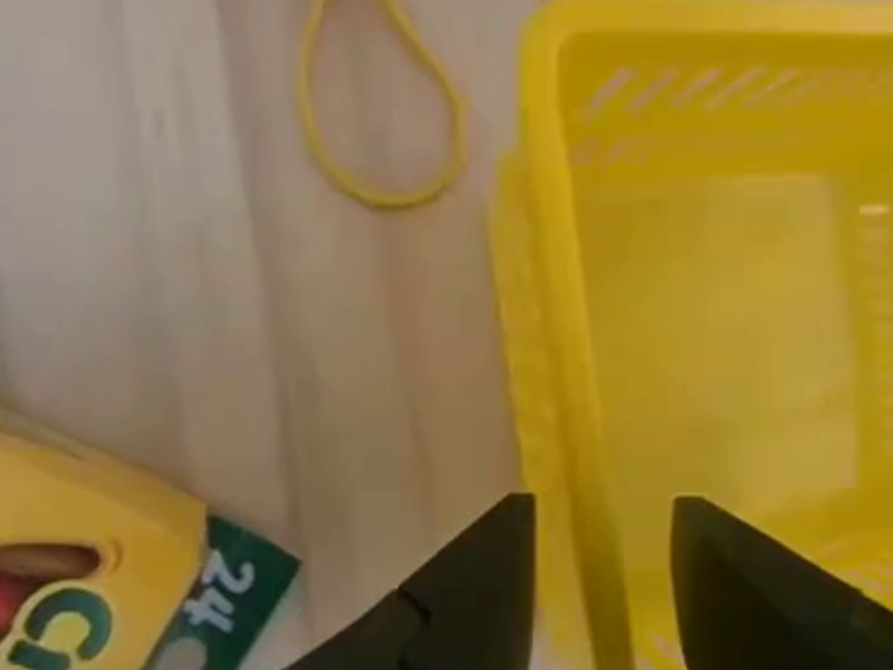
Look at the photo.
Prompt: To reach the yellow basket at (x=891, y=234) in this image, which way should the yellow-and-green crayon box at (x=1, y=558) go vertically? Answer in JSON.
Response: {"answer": "up"}

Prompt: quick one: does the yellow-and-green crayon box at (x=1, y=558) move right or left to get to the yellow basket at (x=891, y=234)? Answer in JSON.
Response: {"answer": "right"}

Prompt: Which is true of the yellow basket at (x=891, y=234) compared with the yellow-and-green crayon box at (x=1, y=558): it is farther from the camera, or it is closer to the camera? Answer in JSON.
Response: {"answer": "farther"}

